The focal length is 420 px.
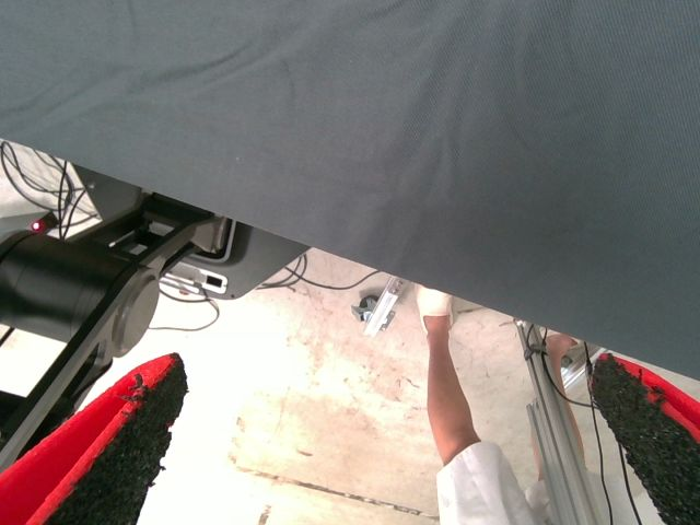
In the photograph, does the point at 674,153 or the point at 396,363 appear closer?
the point at 674,153

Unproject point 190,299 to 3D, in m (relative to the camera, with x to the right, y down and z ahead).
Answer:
(-0.495, 0.088, 1.291)

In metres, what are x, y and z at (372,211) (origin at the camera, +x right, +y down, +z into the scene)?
(0.011, -0.033, 0.235)

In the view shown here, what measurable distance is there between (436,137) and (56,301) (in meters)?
0.486

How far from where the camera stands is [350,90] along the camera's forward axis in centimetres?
19.9

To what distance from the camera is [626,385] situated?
8.5 cm

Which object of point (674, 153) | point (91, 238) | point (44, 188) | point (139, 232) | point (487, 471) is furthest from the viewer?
point (44, 188)

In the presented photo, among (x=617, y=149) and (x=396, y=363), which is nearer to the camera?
(x=617, y=149)

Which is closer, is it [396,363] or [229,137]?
[229,137]

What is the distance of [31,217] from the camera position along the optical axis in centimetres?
119.2

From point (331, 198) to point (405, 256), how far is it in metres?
0.055

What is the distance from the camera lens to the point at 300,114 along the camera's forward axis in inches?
8.18

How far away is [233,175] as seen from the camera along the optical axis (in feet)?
0.758

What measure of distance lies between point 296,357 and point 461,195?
1.316m

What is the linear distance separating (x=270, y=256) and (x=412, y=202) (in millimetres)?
731

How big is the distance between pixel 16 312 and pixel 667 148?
0.621 m

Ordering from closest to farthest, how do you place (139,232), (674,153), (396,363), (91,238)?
1. (674,153)
2. (91,238)
3. (139,232)
4. (396,363)

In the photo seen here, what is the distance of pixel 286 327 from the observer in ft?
4.557

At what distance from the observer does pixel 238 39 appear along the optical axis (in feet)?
0.623

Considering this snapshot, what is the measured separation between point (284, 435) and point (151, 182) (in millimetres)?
1711

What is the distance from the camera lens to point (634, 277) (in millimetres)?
239

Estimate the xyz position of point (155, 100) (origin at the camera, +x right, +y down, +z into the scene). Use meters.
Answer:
(-0.099, -0.086, 0.210)

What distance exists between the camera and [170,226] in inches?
29.94
